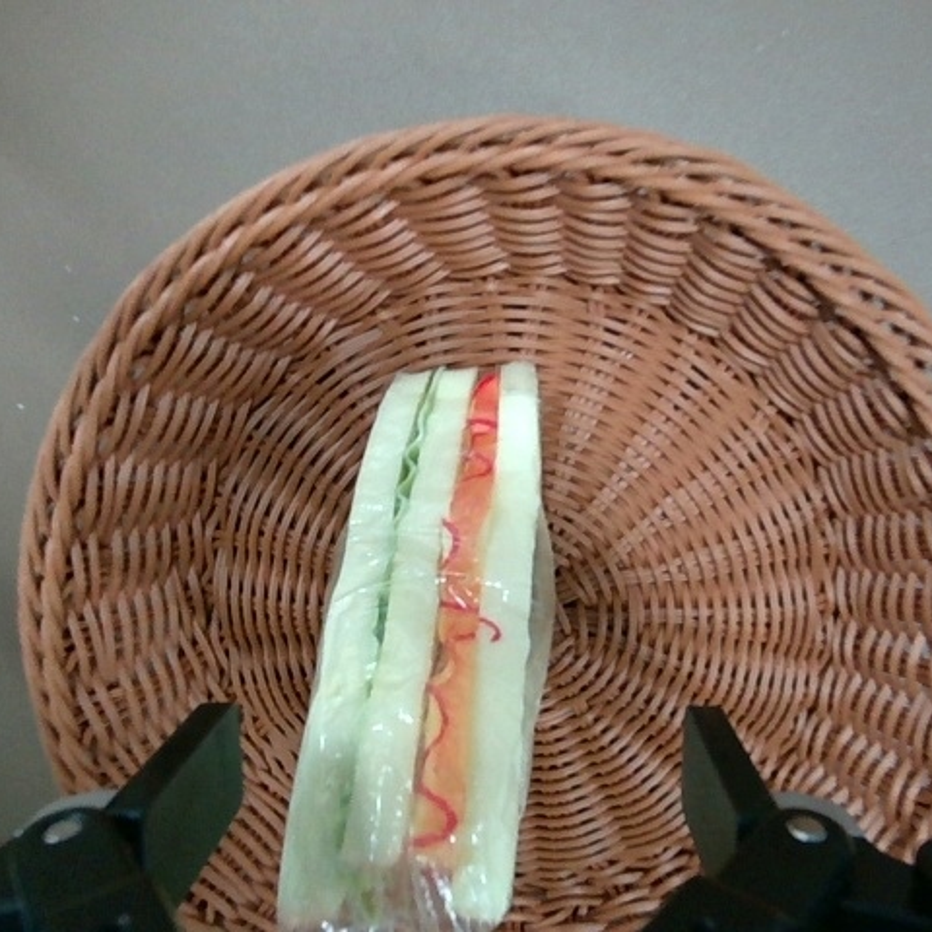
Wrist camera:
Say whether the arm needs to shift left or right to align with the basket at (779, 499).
right
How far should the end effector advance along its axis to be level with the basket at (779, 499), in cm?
9.2cm
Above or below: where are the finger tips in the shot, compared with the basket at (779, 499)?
below
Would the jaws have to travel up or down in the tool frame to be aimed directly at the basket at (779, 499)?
up
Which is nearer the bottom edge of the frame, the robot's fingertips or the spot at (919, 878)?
the spot at (919, 878)
